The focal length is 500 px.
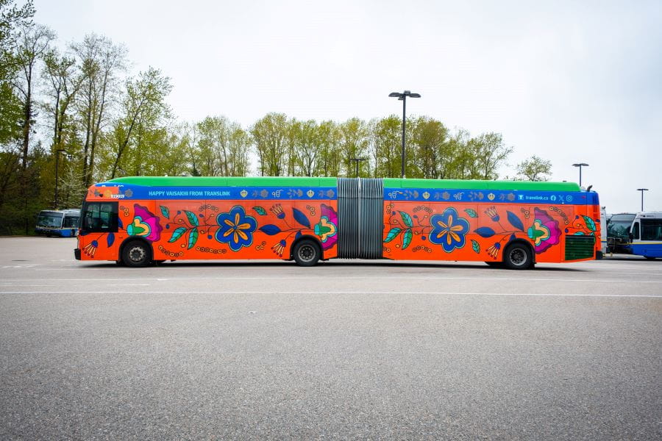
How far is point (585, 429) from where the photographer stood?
3.35 metres

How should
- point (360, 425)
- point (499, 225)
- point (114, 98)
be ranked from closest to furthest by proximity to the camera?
1. point (360, 425)
2. point (499, 225)
3. point (114, 98)

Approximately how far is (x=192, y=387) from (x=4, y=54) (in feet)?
114

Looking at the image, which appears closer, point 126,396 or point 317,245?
point 126,396

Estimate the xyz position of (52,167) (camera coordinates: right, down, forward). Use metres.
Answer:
(-28.73, -5.43, 51.34)

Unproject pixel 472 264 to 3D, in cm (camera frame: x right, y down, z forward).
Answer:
(566, 178, 1991)

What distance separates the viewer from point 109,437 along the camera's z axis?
3.17m

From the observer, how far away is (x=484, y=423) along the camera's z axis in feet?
11.3

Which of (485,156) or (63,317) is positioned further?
(485,156)

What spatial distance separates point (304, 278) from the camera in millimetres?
12930

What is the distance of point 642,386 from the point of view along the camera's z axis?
424cm

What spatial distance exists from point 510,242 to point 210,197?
35.2ft

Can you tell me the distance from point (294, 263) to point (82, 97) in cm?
3498

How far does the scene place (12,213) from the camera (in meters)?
48.4

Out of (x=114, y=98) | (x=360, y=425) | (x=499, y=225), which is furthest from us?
(x=114, y=98)

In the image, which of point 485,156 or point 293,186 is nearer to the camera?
point 293,186

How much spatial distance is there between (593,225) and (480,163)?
32.2m

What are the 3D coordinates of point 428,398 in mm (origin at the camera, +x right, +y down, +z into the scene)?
(765, 1400, 3906)

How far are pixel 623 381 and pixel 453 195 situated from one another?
13817mm

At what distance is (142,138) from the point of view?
44.7 meters

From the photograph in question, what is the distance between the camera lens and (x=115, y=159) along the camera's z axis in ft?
147

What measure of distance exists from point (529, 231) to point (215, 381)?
51.5 ft

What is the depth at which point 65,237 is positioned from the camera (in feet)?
159
